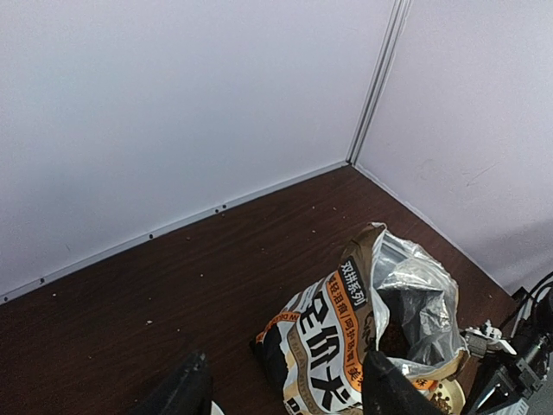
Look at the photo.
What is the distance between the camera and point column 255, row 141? Depth: 26.0 inches.
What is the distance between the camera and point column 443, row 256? Depth: 27.4 inches.
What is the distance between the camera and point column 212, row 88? Depth: 19.7 inches.
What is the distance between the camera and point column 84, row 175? Depth: 16.8 inches.
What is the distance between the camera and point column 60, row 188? Depth: 15.9 inches.
